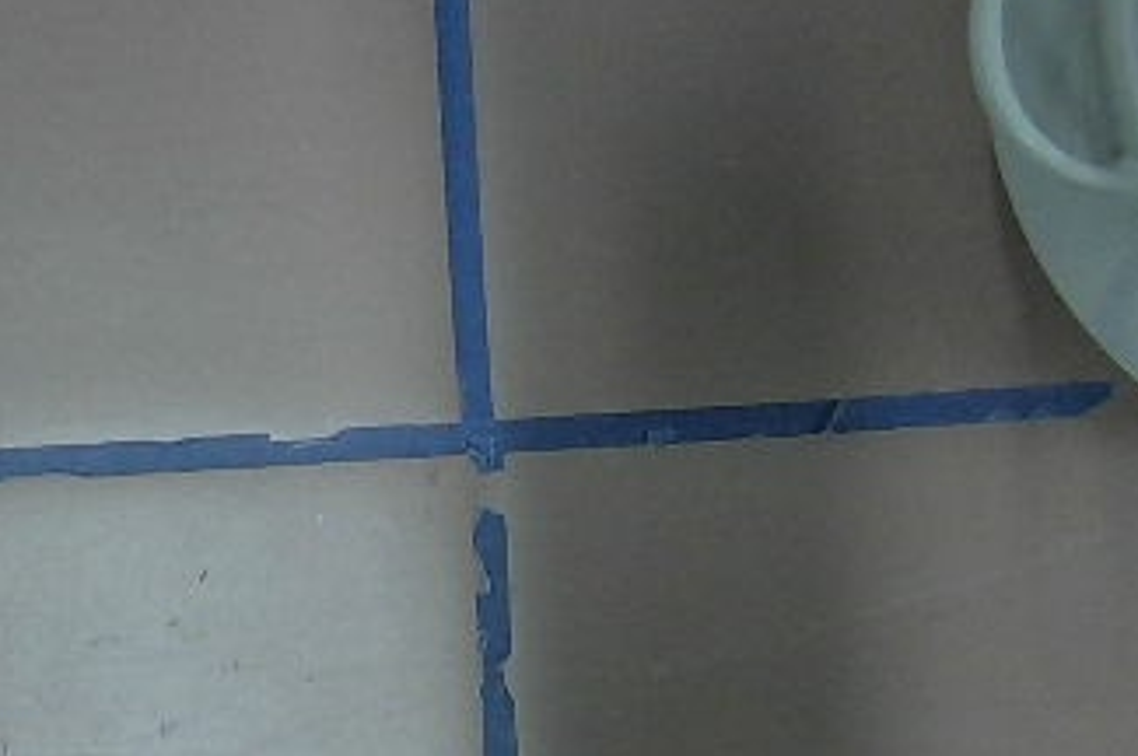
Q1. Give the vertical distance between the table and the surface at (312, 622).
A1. 0.0 centimetres

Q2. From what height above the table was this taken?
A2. 47.8 centimetres

